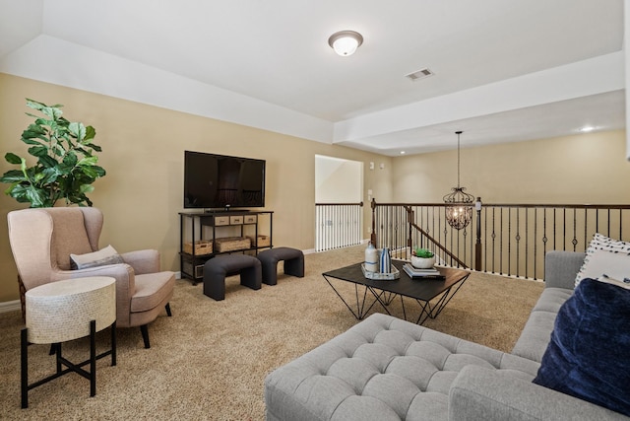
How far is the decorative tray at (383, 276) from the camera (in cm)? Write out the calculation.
Edge pixels: (361, 271), (400, 273)
Real span ≈ 32.4 cm
Apparent span = √((400 - 361)² + (273 - 271)²) = 39 px
Focal length ≈ 290 px
Distance from the camera = focal length × real span / apparent span = 290 × 32.4 / 39 = 240.9 cm
